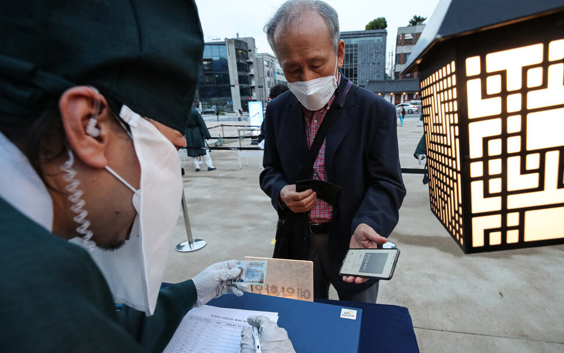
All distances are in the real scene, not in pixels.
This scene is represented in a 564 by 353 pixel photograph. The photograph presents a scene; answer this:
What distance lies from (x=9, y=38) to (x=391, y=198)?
46.4 inches

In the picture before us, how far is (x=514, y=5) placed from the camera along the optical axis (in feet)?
1.18

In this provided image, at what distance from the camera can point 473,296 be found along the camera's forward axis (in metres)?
2.09

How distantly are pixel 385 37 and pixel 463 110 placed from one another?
4575 centimetres

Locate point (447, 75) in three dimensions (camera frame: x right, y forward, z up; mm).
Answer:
(307, 511, 188)

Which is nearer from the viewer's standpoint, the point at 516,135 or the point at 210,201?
the point at 516,135

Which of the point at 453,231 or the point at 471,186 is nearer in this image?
the point at 471,186

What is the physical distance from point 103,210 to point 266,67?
204ft

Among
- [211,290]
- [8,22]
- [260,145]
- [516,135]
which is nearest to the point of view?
[8,22]

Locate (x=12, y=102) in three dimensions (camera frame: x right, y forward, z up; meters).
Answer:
(-0.35, 0.36, 0.10)

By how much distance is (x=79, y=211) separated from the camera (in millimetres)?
453

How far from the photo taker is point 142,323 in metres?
0.83

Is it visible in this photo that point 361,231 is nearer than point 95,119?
No

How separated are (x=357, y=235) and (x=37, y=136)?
1.00 m

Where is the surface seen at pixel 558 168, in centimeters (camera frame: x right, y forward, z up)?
(50, 49, 1)

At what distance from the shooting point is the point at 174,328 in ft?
2.92

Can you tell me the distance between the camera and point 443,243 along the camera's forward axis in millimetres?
2914

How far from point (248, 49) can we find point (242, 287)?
57.8 metres

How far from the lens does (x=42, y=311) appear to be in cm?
29

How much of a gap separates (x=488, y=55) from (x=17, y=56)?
2.23 ft

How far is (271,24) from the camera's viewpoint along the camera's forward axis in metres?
1.16

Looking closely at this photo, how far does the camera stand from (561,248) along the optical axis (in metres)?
2.69

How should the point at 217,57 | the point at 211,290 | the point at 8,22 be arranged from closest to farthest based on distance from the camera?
the point at 8,22 < the point at 211,290 < the point at 217,57
